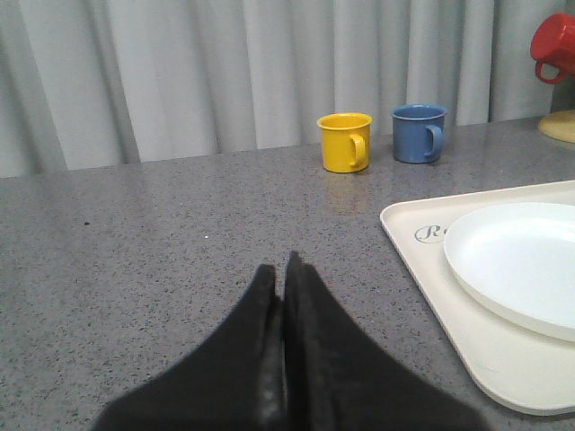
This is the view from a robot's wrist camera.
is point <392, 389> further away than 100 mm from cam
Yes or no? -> no
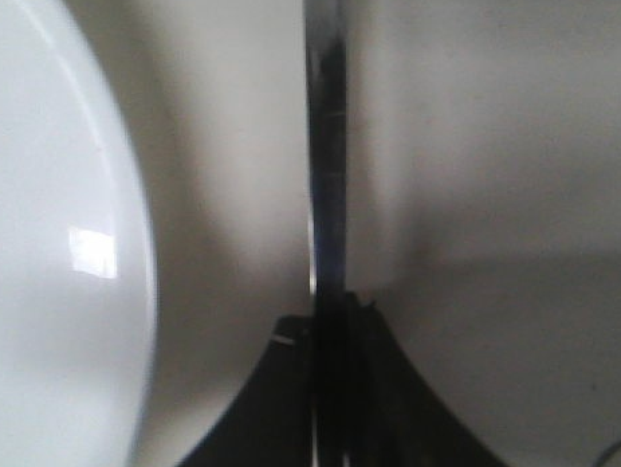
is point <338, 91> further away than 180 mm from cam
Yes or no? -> no
